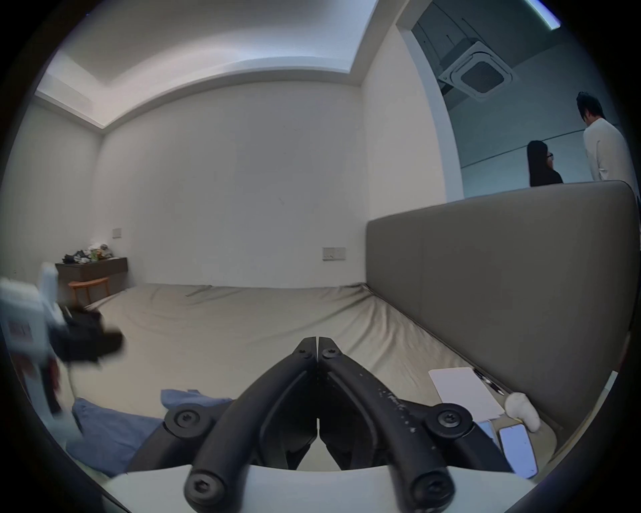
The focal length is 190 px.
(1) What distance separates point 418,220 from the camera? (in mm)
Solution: approximately 711mm
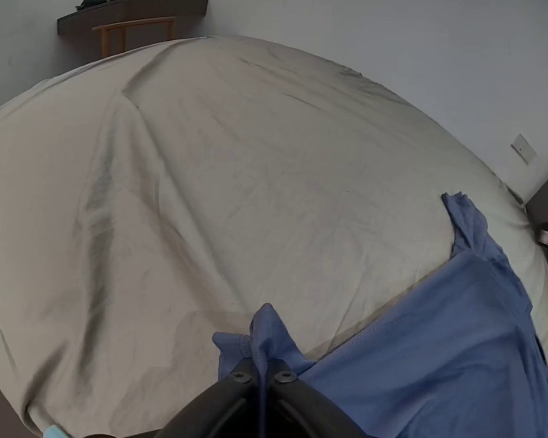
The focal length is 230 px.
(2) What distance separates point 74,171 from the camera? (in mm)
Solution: approximately 200mm
